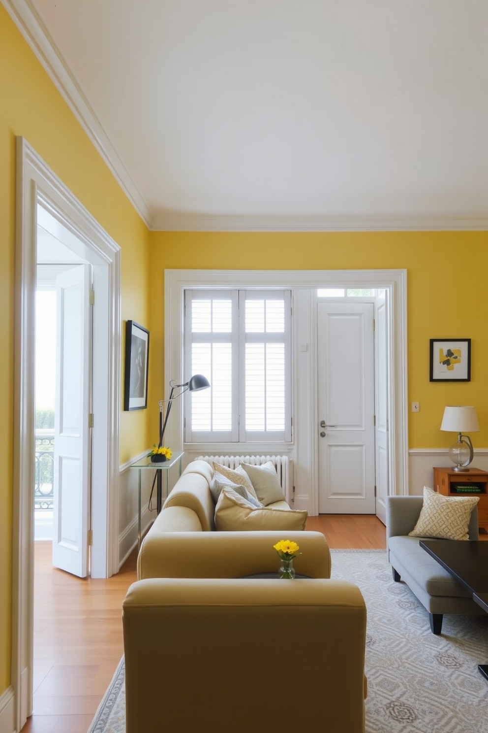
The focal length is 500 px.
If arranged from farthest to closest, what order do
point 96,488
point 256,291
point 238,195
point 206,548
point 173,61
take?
point 256,291
point 238,195
point 96,488
point 173,61
point 206,548

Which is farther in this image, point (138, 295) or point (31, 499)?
point (138, 295)

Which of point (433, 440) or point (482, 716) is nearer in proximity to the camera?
point (482, 716)

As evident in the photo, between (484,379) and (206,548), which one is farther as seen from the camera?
(484,379)

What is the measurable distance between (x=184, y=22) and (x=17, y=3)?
72 cm

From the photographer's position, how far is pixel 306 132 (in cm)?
334

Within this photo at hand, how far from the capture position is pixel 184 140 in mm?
3447

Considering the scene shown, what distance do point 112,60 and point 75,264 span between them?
193 cm

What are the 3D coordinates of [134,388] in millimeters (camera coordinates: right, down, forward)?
(-955, 195, 4320)

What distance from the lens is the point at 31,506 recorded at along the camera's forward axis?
2.19 meters

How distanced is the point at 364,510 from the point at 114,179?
14.1 ft

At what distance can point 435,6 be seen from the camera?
7.28 ft

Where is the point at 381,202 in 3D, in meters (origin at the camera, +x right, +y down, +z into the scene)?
(1.31, -1.55, 4.70)

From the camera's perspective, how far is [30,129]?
228cm

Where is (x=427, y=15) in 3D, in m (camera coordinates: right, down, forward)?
(0.84, -1.61, 2.27)

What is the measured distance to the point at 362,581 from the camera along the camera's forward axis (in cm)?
359

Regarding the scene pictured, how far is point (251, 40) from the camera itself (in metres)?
2.42

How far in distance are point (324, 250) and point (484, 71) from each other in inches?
97.5

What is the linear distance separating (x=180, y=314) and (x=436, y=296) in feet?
8.58

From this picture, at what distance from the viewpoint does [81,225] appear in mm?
2963

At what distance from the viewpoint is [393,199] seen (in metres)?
4.62

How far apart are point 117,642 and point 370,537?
275 centimetres

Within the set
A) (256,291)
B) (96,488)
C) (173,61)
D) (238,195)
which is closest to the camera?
(173,61)
